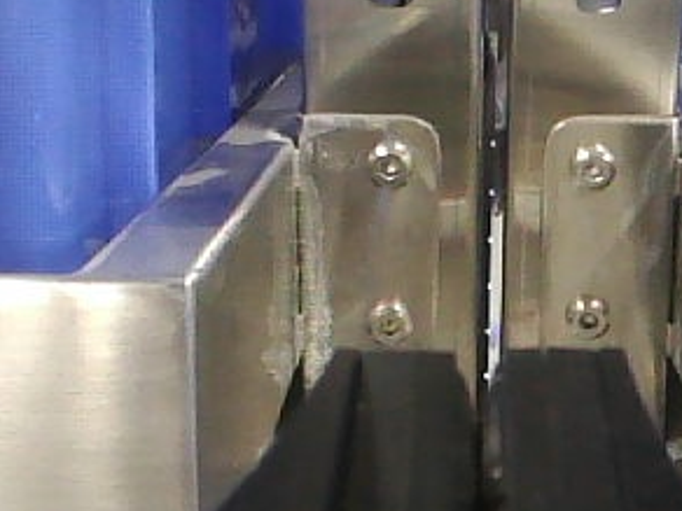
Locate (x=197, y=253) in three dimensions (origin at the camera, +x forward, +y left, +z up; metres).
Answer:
(0.226, 0.027, 0.001)

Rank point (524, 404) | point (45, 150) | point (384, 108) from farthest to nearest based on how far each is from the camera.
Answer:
1. point (384, 108)
2. point (45, 150)
3. point (524, 404)

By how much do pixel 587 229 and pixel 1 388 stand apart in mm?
178

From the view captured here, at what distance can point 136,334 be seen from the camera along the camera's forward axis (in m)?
0.22

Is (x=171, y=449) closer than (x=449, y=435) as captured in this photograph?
No

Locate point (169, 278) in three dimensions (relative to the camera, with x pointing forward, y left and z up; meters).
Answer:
(0.213, 0.030, -0.004)

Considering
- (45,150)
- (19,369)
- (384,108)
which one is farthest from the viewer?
(384,108)

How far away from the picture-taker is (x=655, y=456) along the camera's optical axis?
0.09 metres

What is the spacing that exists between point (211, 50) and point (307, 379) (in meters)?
0.11

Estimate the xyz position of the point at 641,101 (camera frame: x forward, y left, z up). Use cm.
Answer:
(31.4, -8.4, 4.2)

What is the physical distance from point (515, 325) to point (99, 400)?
17.2 cm

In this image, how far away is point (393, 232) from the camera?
340mm

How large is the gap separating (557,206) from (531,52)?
1.86 inches

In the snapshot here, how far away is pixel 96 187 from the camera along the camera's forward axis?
0.27 metres

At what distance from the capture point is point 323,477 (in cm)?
9.4

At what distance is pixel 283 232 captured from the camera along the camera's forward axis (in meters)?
0.31

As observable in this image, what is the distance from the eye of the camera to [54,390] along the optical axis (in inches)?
8.67

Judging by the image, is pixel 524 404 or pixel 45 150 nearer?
pixel 524 404

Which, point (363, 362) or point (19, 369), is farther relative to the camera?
point (19, 369)

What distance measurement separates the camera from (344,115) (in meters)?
0.32

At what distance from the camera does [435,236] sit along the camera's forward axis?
0.34 metres

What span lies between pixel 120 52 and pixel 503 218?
132 millimetres
